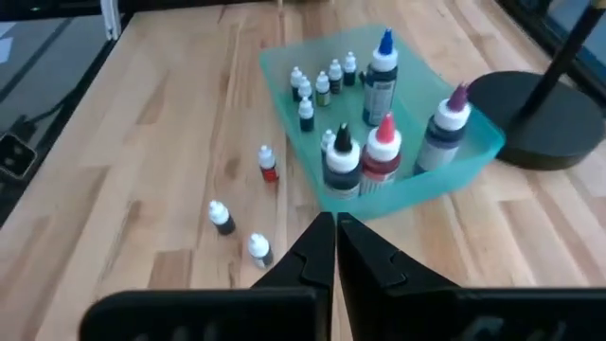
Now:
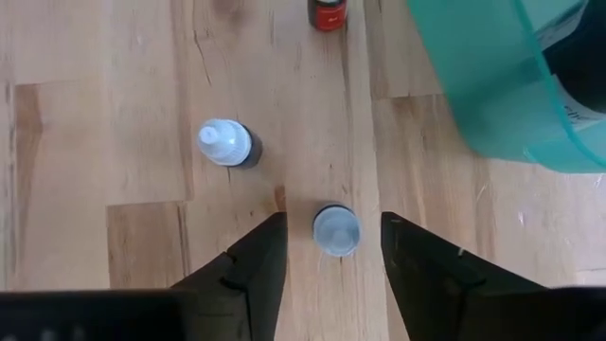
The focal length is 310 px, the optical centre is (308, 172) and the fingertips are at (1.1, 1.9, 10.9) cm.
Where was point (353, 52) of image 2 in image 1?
[280, 189]
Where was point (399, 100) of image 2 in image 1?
[298, 206]
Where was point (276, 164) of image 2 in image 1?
[241, 234]
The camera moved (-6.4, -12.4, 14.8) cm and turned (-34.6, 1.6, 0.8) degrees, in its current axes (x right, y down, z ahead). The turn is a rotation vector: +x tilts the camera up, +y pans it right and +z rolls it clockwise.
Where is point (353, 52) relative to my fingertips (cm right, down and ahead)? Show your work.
Match in image 1: (280, 189)
Lens distortion: small
Without the rotation = (280, 189) rotated by (34.6, -1.6, -0.8) degrees = (264, -17)
Disparity in x = 264 − 353 = -89 px
Pixels from centre = 264 − 308 = -44 px
Depth = (focal length × move right − pixels from centre × move ahead) / disparity = (310 × (-6.4) − (-44) × 14.8) / (-89) = (-1984 − (-651.2)) / (-89) = -1332.8 / (-89) = 15.0 cm
Right of the camera = (x − centre x) × depth / focal length = (353 − 308) × 15.0 / 310 = 2.2 cm
Down from the camera = (y − centre y) × depth / focal length = (52 − 172) × 15.0 / 310 = -5.8 cm
From the fingertips = (right, down, depth) − fingertips = (2.2, -5.8, 15.0) − (1.1, 1.9, 10.9) = (1.1, -7.7, 4.1) cm
If I closed now, would that point be between the fingertips? no
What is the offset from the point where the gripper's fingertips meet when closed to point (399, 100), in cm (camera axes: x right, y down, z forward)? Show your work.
Match in image 1: (298, 206)
Lens distortion: small
Without the rotation = (298, 206) rotated by (34.6, -1.6, -0.8) degrees = (286, 5)
Disparity in x = 286 − 399 = -113 px
Pixels from centre = 286 − 308 = -22 px
Depth = (focal length × move right − pixels from centre × move ahead) / disparity = (310 × (-6.4) − (-22) × 14.8) / (-113) = (-1984 − (-325.6)) / (-113) = -1658.4 / (-113) = 14.7 cm
Right of the camera = (x − centre x) × depth / focal length = (399 − 308) × 14.7 / 310 = 4.3 cm
Down from the camera = (y − centre y) × depth / focal length = (100 − 172) × 14.7 / 310 = -3.4 cm
From the fingertips = (right, down, depth) − fingertips = (4.3, -3.4, 14.7) − (1.1, 1.9, 10.9) = (3.2, -5.3, 3.8) cm
If I closed now, would that point be between the fingertips? no
